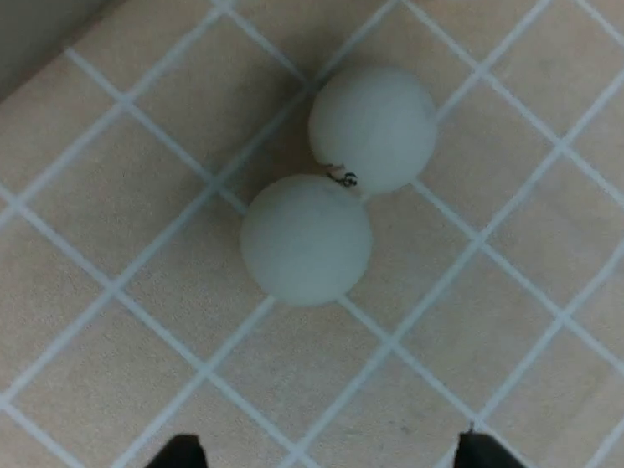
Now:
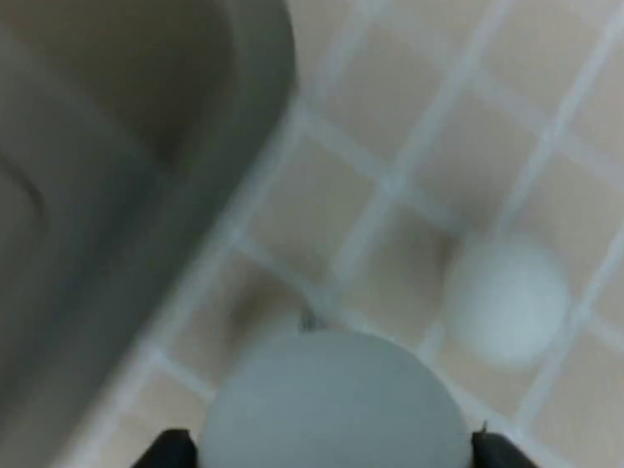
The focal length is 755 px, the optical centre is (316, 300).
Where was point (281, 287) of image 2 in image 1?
out of view
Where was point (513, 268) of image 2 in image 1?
out of view
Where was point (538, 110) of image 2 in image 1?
out of view
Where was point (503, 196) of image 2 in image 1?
out of view
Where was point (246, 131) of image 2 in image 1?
out of view
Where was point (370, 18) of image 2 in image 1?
out of view
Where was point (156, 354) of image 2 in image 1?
out of view
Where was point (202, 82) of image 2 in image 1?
out of view
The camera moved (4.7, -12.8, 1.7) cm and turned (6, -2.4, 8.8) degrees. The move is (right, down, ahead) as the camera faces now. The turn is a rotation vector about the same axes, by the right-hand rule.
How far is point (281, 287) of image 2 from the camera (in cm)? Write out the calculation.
In image 1: out of view, so can't triangulate
Depth: about 26.8 cm
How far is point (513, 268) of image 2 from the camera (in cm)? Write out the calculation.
In image 1: out of view, so can't triangulate
Depth: about 25.5 cm
